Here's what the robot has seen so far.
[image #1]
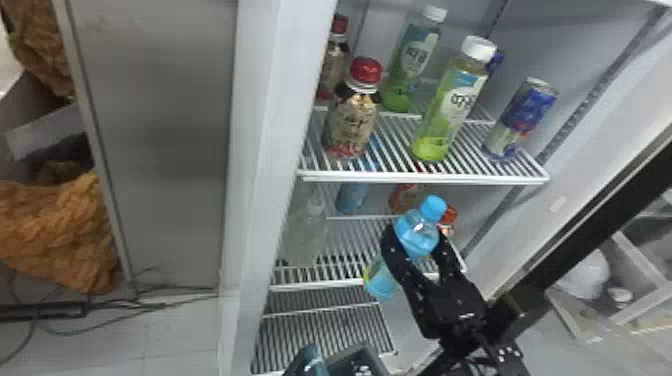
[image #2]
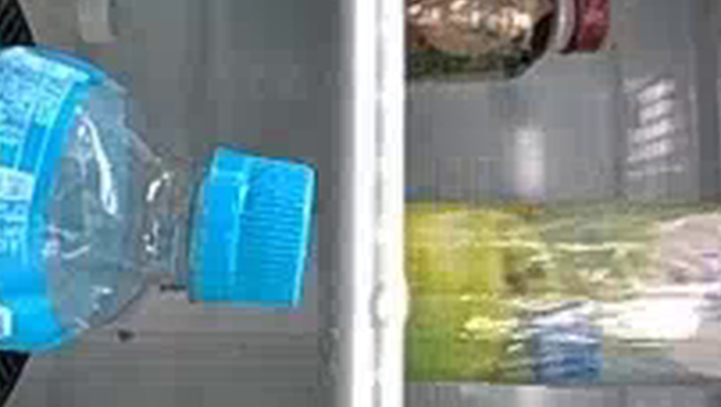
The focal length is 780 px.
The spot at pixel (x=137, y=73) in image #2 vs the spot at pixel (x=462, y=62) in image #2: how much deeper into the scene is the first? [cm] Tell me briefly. Something like 14 cm.
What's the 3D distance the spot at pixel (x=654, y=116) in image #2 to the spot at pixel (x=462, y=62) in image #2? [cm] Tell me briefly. ~23 cm
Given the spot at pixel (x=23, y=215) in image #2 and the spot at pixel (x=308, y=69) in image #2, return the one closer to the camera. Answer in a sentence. The spot at pixel (x=23, y=215) in image #2 is closest.
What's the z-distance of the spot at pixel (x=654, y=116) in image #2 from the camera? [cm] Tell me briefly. About 57 cm.
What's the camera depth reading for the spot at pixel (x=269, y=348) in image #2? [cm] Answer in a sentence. The camera is 54 cm from the spot at pixel (x=269, y=348) in image #2.
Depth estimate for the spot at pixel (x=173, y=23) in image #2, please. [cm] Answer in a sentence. The spot at pixel (x=173, y=23) in image #2 sits about 55 cm away.
